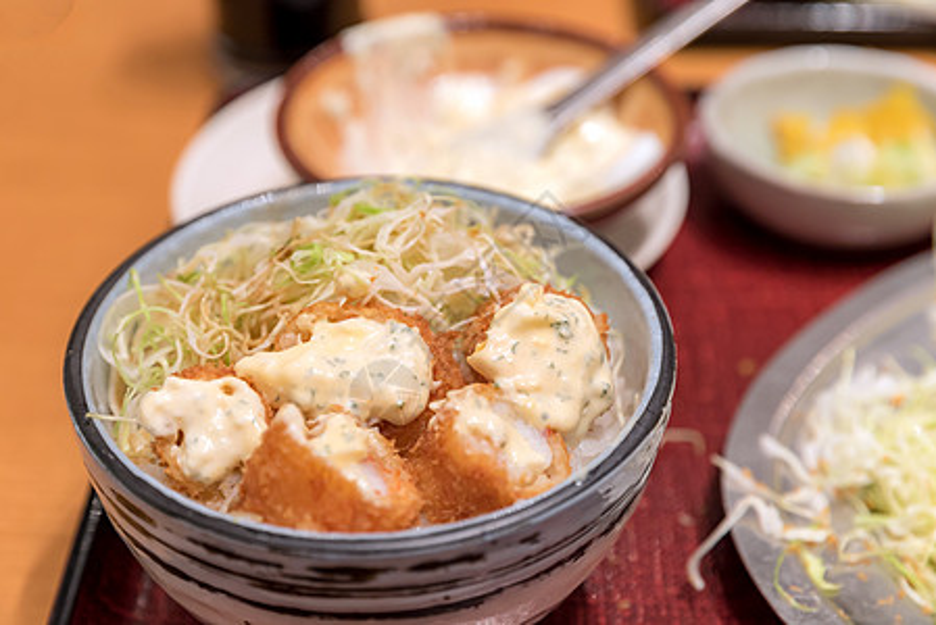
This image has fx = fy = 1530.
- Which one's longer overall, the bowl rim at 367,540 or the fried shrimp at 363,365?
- The bowl rim.
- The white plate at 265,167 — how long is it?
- 6.9 in.
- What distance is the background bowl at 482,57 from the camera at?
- 23.8 in.
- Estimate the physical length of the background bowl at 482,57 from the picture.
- 5.7 in.
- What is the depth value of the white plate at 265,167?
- 21.6 in.
